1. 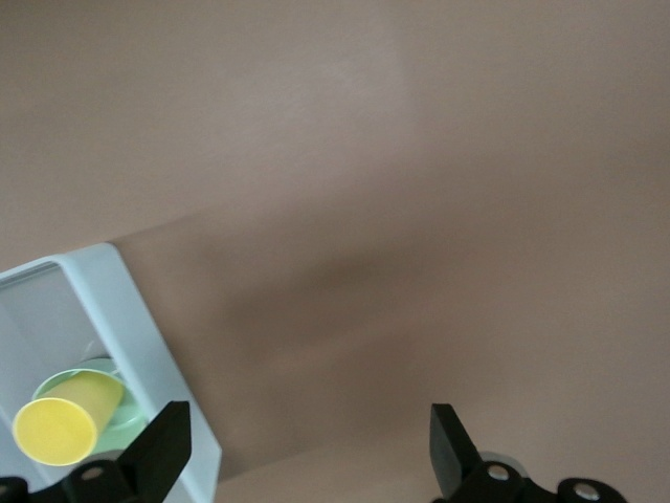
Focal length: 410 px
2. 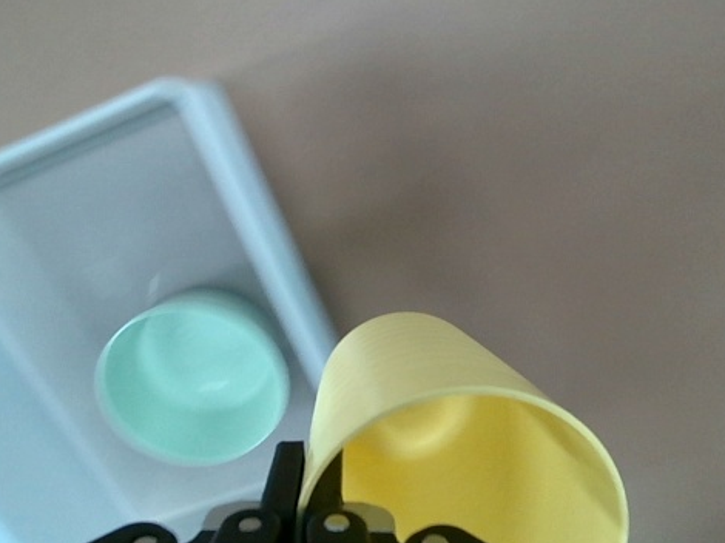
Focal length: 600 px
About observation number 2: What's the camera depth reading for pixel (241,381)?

about 43 cm

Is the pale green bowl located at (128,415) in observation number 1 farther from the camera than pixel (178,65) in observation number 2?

yep

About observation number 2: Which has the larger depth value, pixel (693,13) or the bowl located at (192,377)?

the bowl located at (192,377)

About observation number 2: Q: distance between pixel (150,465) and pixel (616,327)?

about 37 cm

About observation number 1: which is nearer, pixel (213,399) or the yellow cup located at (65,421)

the yellow cup located at (65,421)

